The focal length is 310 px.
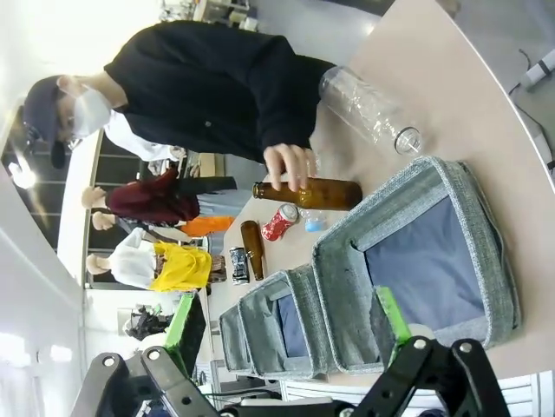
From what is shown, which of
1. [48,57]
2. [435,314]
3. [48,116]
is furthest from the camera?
[48,57]

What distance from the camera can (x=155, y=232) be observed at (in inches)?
112.15

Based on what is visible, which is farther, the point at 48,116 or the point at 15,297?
the point at 15,297

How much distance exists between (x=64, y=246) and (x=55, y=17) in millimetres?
3954

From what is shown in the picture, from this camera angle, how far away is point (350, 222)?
17.93 inches

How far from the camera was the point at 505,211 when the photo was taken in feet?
0.970

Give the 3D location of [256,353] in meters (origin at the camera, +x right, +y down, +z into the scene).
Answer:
(-0.056, 0.359, 0.765)

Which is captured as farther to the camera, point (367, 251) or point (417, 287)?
point (367, 251)

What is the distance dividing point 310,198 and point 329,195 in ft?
0.121

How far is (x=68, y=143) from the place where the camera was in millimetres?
647

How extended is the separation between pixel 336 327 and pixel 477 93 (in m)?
0.400

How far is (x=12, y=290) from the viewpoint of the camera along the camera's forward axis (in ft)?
6.977

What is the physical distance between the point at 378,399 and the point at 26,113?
0.852 meters

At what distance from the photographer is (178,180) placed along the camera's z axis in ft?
7.901

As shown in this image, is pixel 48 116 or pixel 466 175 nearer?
pixel 466 175

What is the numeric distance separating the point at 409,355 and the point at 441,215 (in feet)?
1.102

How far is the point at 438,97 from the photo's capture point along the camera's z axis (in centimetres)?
38.0

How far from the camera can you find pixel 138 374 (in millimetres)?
87

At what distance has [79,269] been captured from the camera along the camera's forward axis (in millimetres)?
4925

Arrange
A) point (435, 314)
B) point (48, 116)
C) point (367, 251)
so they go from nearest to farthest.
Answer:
point (435, 314) → point (367, 251) → point (48, 116)

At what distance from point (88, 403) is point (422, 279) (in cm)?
42.5

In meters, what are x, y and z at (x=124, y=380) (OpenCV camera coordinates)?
(-0.050, 0.054, 0.084)

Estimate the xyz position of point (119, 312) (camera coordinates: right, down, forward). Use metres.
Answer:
(-2.873, 1.754, 5.003)
